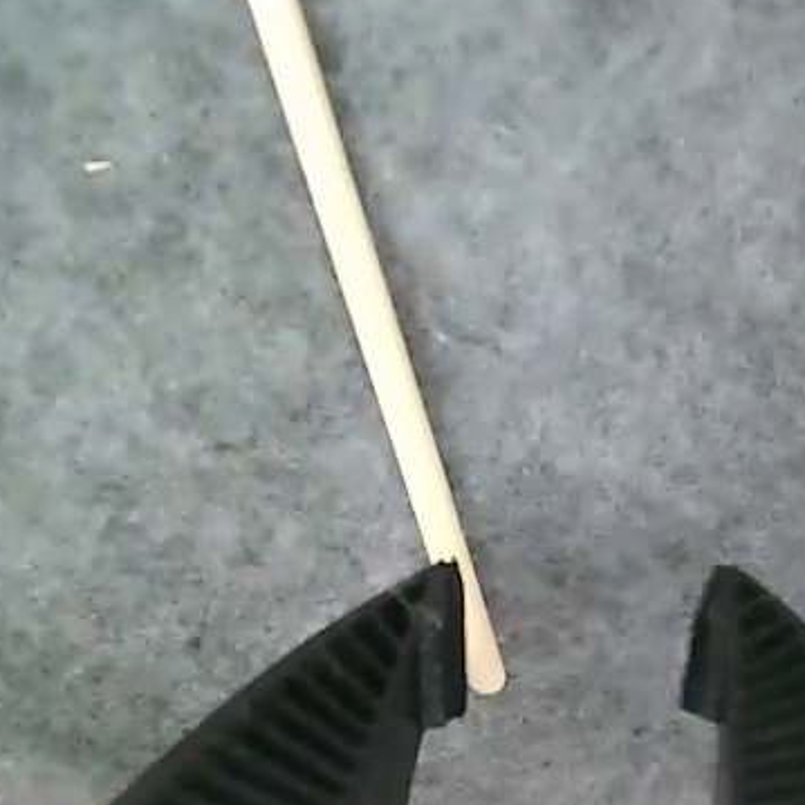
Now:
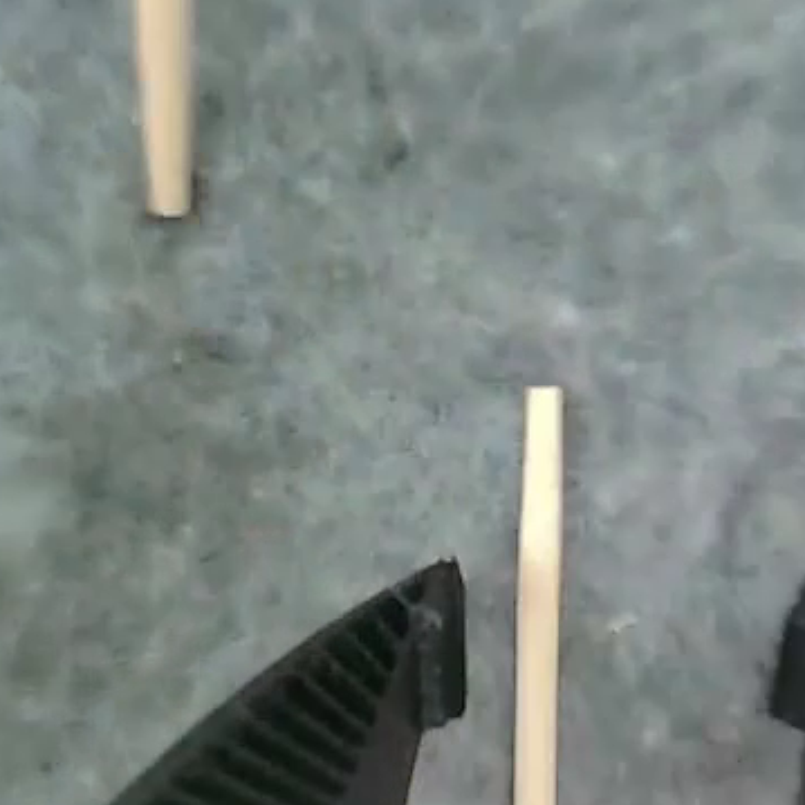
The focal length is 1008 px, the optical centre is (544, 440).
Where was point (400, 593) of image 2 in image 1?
on the gripper
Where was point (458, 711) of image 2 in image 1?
on the gripper
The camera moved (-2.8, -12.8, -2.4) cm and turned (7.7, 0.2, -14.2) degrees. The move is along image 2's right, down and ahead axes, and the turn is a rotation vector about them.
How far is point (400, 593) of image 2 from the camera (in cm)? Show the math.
Match in image 1: it moves with the camera, so can't triangulate
Depth by eye: about 11.9 cm
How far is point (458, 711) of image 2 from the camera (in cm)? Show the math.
Match in image 1: it moves with the camera, so can't triangulate
Depth by eye: about 12.2 cm
